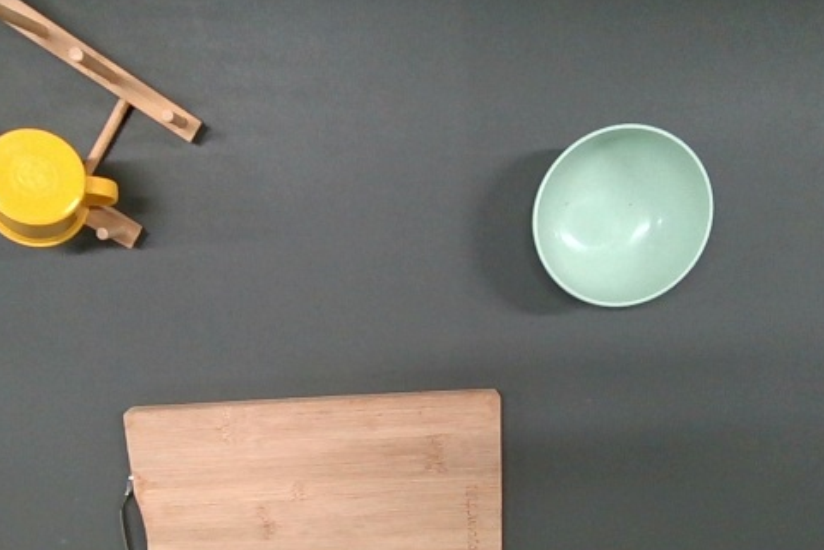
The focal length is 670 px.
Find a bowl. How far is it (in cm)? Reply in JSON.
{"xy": [622, 208], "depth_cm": 53.7}
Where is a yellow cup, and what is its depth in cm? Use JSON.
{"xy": [40, 194], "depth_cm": 45.4}
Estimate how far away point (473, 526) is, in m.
0.60
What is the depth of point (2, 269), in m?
0.57
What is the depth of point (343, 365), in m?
0.58
